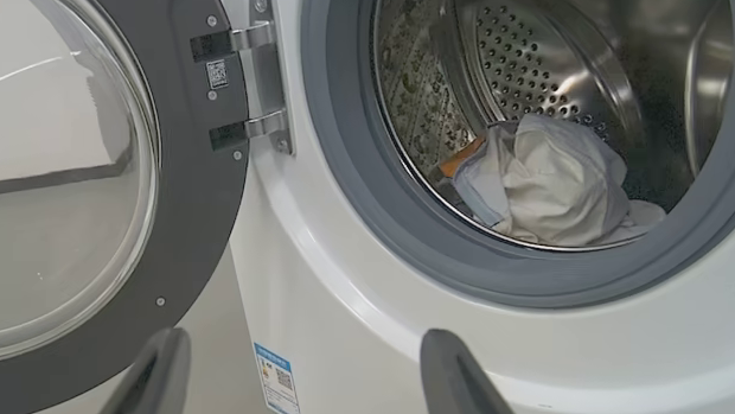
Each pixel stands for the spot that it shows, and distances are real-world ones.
The distance separating the point at column 478, row 220 and the point at column 34, row 27 is roughly fifteen inches.
The distance between the lens and the point at column 547, row 64 is twenty-six inches.
The estimated depth of the point at column 219, row 177 from the camera is nineteen inches.
The camera is separated from the point at column 478, row 220 by twenty-one inches.
Of the pair the point at column 490, row 227 and the point at column 34, row 27, the one farther out is the point at column 490, row 227.
From where the picture was taken, the point at column 365, row 155 is about nineteen inches away.
